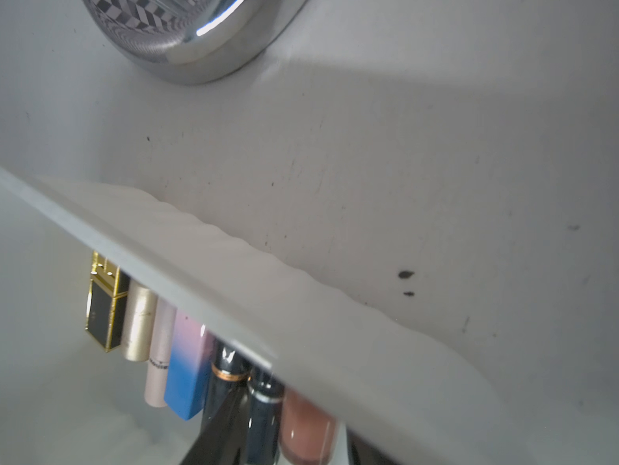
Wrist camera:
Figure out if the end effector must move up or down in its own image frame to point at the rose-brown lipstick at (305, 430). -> Needs to go down.
